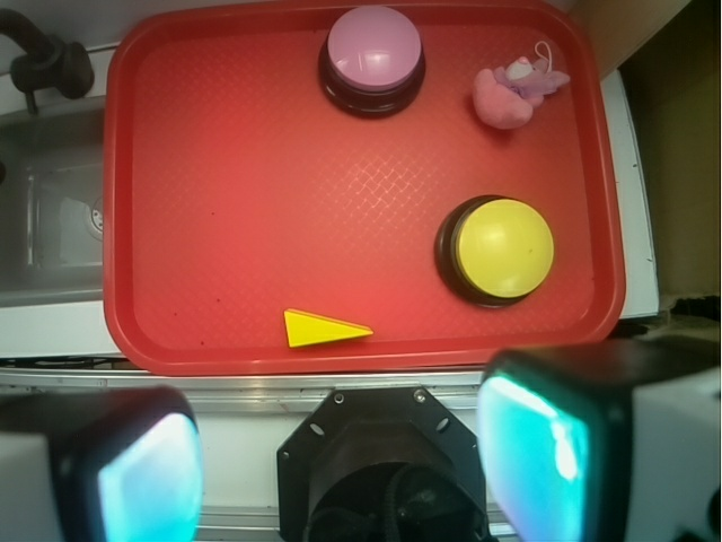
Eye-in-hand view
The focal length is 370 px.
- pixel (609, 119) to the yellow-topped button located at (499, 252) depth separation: 5 centimeters
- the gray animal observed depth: not visible
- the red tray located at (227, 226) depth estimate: 31 centimeters
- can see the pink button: yes
